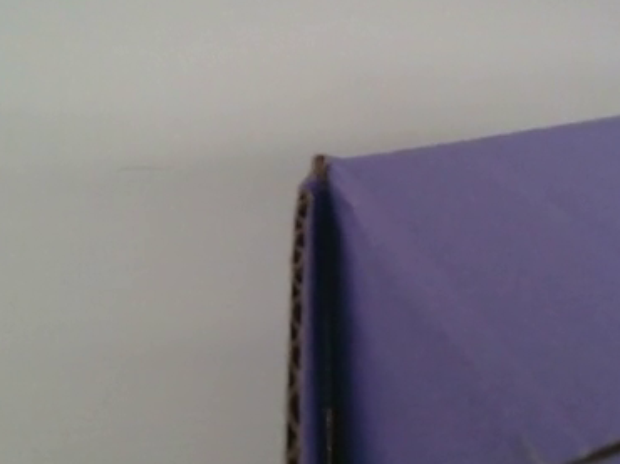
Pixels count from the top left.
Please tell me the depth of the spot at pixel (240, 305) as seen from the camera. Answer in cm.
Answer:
about 24.9 cm
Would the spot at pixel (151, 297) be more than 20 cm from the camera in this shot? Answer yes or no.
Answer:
yes
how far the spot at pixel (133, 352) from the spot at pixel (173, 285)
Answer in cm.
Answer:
about 3.1 cm
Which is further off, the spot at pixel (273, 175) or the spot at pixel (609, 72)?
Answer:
the spot at pixel (609, 72)
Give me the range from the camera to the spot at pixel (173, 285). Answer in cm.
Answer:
about 25.2 cm
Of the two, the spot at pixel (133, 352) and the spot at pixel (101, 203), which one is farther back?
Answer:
the spot at pixel (101, 203)
